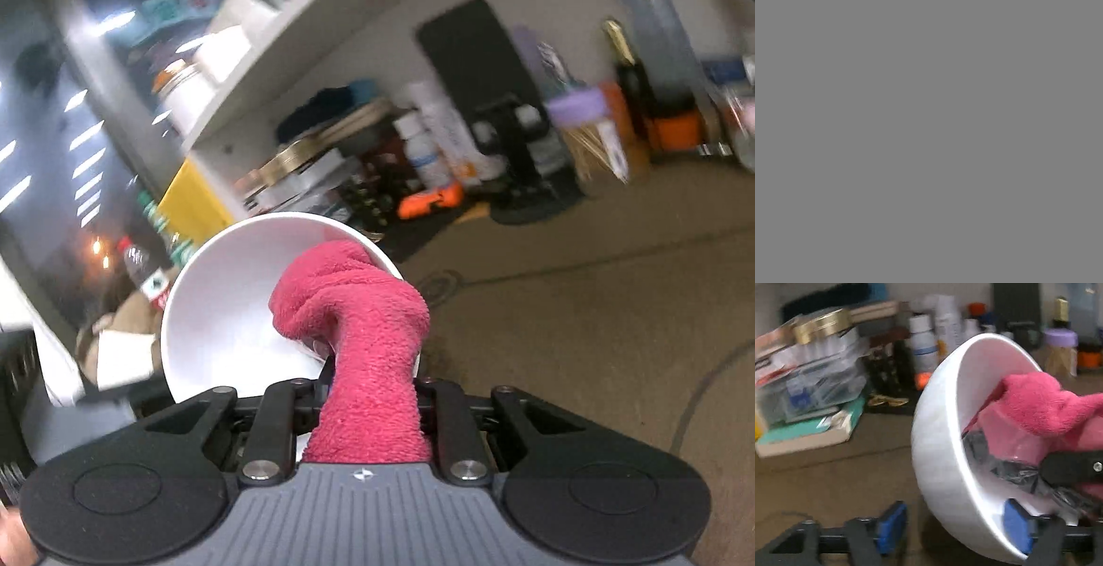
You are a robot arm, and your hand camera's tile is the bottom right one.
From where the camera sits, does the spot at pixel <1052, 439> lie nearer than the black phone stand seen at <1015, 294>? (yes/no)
yes
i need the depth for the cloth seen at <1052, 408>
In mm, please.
128 mm
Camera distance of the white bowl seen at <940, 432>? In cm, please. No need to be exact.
9 cm
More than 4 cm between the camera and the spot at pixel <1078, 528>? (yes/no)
yes
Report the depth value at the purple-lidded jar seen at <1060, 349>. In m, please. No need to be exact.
0.30 m
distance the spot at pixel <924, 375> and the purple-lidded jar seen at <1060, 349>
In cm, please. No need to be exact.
19 cm
